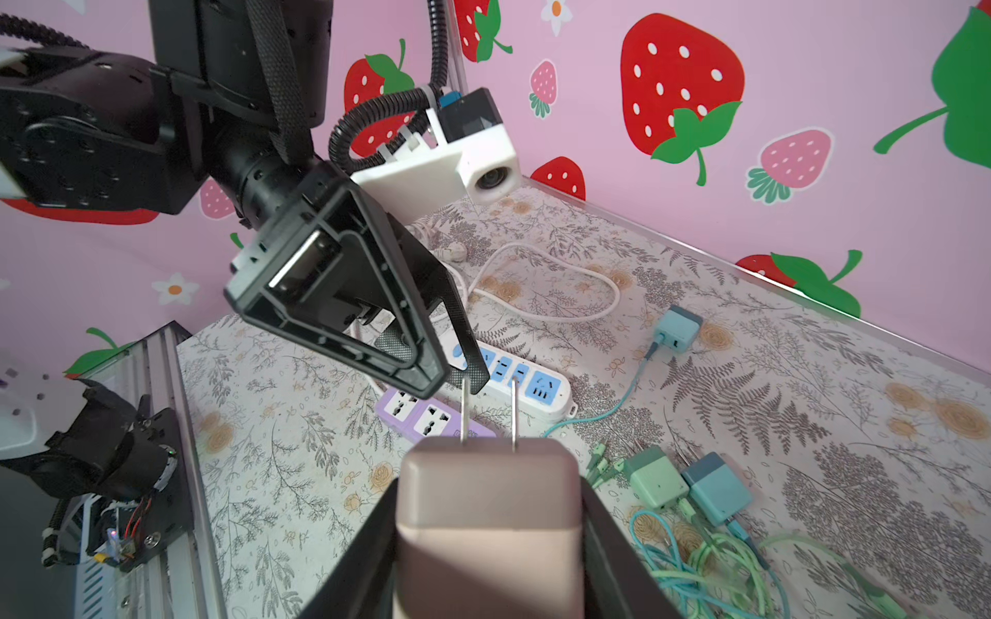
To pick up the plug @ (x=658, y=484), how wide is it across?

Something like 0.044 metres.

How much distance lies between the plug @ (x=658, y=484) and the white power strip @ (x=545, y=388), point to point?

About 0.142 metres.

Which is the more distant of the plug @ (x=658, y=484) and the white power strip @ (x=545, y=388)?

The more distant is the white power strip.

